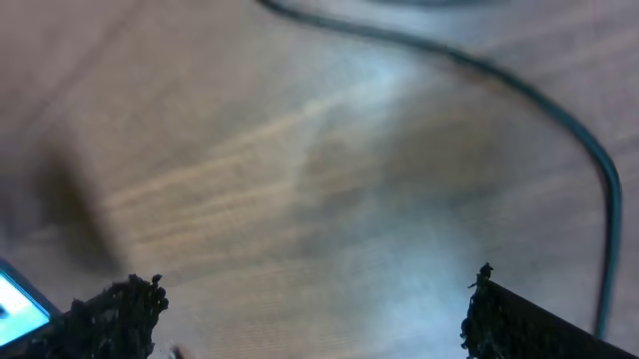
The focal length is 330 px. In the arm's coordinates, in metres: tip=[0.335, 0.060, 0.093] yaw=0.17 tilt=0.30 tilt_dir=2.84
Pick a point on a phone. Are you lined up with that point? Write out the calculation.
Phone: at (27, 312)
Going straight down, the gripper lands at: (363, 189)
Error right in the image ≈ -0.202 m
Error up in the image ≈ -0.083 m
Image right, in the arm's axes = (cos(yaw), sin(yaw)) = (cos(0.17), sin(0.17)) = (0.986, 0.169)
Image up, in the arm's axes = (-sin(yaw), cos(yaw)) = (-0.169, 0.986)
Move = error right × image right + error up × image up = -0.202 × (0.986, 0.169) + (-0.083) × (-0.169, 0.986) = (-0.185, -0.116) m
Goal = tip + move = (0.335, 0.060) + (-0.185, -0.116) = (0.150, -0.056) m
Distance to move = √((-0.185)² + (-0.116)²) = 0.218 m
Lined up (within 0.02 m)? 0.218 ≥ 0.02, so no
